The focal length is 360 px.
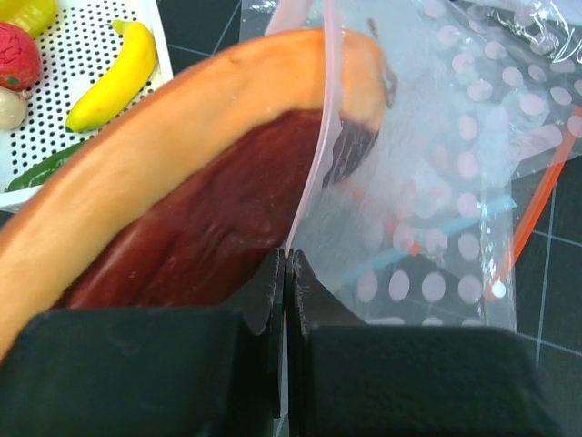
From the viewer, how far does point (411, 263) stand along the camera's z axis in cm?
33.8

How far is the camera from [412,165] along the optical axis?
1.188 ft

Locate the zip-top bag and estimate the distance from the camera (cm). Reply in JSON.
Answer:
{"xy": [436, 174], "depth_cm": 36.5}

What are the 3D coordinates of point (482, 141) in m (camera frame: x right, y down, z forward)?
(0.209, -0.084, 0.388)

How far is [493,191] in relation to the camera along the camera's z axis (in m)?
0.37

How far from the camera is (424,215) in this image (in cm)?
35.1

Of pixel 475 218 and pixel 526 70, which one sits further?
pixel 526 70

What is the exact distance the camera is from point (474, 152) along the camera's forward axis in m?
0.38

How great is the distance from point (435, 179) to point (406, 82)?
0.11 m

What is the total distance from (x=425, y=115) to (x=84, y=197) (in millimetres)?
359

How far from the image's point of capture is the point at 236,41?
445 millimetres

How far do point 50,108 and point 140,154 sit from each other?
0.40m

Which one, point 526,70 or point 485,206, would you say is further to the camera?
point 526,70

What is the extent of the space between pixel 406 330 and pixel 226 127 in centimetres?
10.7

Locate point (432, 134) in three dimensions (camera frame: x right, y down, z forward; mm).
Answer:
(149, -89, 377)

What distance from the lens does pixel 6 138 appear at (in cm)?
39.2

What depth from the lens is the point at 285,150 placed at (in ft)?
0.47

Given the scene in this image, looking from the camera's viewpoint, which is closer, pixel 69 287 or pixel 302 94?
pixel 69 287
